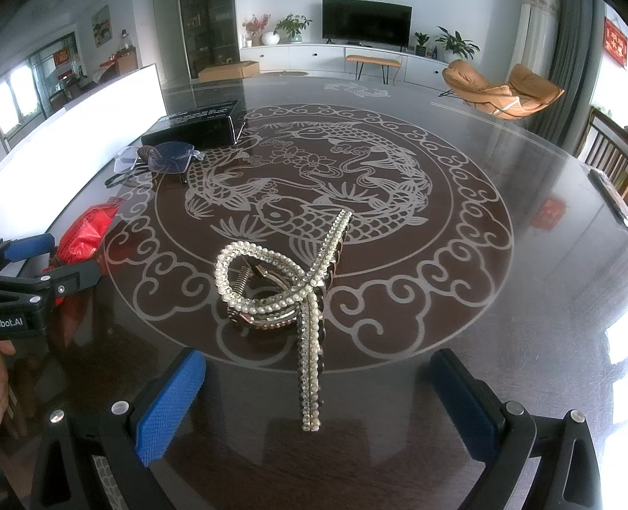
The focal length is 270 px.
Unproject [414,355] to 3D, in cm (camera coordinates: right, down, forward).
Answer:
(4.9, 4.8, 11.5)

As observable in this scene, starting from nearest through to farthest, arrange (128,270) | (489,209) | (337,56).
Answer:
1. (128,270)
2. (489,209)
3. (337,56)

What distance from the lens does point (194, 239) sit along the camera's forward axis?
16.5cm

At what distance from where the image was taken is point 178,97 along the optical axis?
18.18 inches

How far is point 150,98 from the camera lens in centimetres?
28.1

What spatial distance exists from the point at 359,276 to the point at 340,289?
14 millimetres

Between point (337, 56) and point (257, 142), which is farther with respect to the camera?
point (337, 56)

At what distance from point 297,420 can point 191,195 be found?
18.1cm

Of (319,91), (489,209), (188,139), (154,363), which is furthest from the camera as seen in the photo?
(319,91)

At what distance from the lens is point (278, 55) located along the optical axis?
7.303ft

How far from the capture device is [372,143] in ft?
0.82

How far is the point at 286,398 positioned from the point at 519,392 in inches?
4.81

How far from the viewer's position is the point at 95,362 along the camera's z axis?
0.348 ft

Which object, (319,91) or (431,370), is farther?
(319,91)

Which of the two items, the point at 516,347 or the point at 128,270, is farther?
the point at 128,270

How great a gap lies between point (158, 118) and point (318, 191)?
0.31m

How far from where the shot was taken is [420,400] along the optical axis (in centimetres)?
10.0

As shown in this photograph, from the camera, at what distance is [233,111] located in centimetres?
23.6

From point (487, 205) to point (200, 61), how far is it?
12.111 feet

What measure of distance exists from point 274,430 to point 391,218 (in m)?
0.15

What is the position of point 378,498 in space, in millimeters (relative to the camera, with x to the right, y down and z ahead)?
(27, 99, 72)

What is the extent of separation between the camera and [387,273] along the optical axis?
0.479 ft

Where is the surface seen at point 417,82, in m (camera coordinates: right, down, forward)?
(0.950, -1.634, 1.967)
